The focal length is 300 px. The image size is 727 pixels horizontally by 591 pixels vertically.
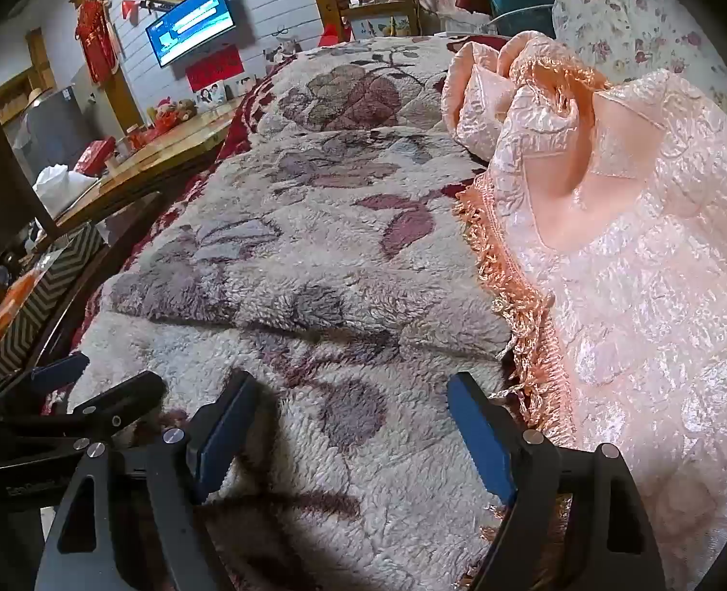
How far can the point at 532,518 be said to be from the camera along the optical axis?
1.67 inches

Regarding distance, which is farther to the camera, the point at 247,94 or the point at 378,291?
the point at 247,94

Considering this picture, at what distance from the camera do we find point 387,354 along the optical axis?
0.120 meters

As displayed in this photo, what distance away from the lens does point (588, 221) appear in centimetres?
14.9

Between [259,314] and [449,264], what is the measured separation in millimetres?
97

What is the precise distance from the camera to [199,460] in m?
0.059

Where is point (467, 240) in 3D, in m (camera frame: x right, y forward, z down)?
(0.060, 0.162, -0.032)

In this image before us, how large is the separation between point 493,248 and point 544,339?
6.3cm

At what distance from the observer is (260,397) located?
0.363 feet

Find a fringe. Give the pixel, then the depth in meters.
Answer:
(559,378), 0.095 meters

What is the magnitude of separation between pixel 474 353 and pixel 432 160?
206 mm

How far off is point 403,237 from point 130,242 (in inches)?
12.20

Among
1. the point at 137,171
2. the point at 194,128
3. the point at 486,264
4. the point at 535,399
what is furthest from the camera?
the point at 194,128

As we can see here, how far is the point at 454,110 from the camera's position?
9.96 inches

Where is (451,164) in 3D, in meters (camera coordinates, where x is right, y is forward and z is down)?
(0.083, 0.250, -0.121)

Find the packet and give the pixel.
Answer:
(18, 293)

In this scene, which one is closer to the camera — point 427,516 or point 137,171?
point 427,516

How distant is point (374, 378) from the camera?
0.373 ft

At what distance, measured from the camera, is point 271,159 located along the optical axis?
290 millimetres

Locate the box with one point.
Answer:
(47, 288)
